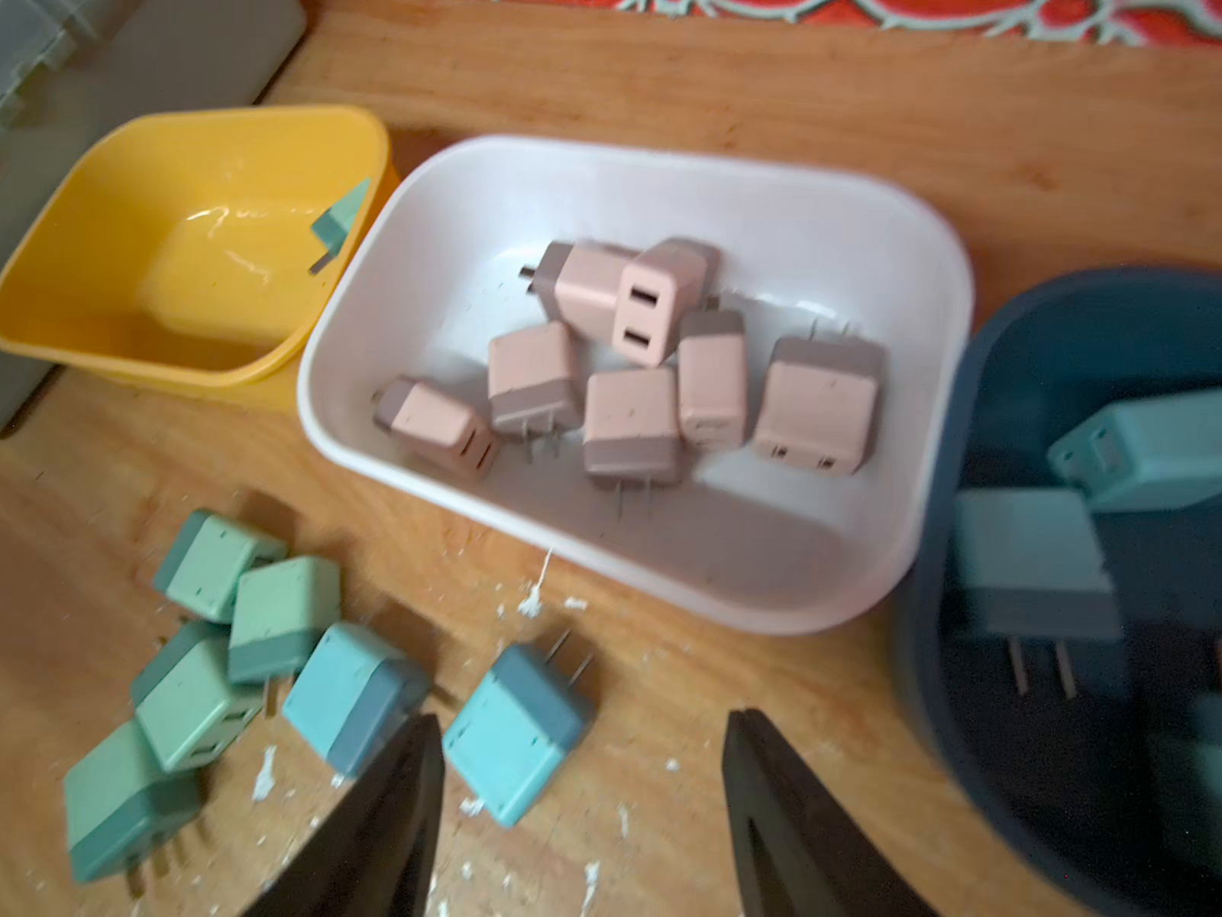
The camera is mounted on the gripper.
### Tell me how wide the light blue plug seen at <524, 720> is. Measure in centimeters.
4.0

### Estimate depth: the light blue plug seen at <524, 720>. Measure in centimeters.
19.1

